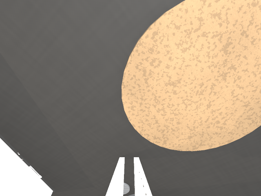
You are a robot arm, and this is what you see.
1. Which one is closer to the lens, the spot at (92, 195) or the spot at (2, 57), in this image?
spot at (2, 57)
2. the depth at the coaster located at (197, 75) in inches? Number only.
3.0
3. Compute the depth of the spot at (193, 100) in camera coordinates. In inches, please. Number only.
3.3
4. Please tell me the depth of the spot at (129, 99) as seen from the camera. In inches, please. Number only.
3.4
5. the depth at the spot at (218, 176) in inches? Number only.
5.2
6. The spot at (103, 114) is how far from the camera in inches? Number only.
3.8
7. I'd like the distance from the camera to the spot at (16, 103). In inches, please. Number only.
3.7
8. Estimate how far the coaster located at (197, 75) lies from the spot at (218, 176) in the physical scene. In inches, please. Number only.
4.6
